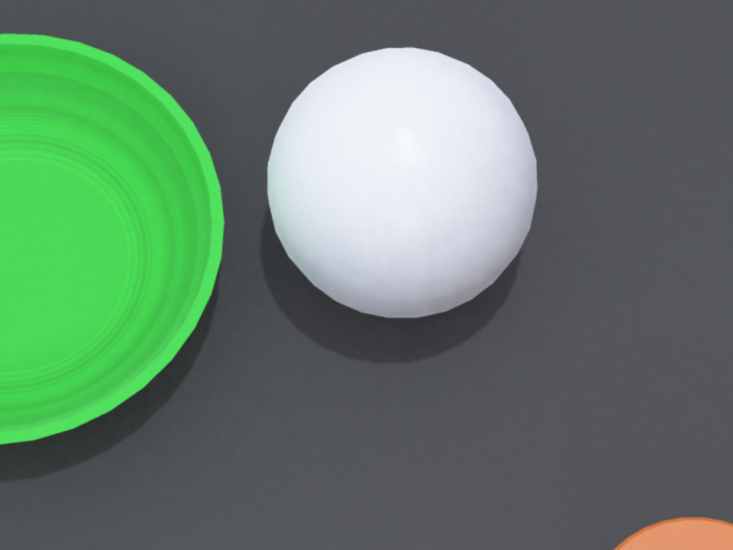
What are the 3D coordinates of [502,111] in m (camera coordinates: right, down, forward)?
(0.033, -0.040, 0.554)

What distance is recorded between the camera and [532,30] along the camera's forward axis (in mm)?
625

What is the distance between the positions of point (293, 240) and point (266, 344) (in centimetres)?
4.4

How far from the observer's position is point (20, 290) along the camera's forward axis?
1.946 ft

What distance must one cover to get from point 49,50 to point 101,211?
0.04 metres

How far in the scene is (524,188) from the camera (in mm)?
554

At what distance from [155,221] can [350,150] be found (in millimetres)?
78

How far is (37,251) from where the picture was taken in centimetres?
59.7

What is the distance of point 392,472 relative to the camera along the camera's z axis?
0.58 meters

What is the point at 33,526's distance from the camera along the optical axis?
1.877 ft

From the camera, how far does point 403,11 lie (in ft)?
2.06

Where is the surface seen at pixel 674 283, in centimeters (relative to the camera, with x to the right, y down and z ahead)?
(8.1, 0.2, 59.5)

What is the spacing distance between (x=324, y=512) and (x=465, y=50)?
0.14m

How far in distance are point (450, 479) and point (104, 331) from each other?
0.10 m

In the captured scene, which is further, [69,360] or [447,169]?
[69,360]

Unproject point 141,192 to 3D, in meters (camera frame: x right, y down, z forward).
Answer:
(-0.059, -0.022, 0.600)

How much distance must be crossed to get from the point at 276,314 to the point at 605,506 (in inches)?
3.90

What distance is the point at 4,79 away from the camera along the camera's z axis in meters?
0.60

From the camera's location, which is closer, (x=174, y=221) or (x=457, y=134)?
(x=457, y=134)

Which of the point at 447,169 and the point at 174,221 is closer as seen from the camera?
the point at 447,169

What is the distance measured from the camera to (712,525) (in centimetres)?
51.6
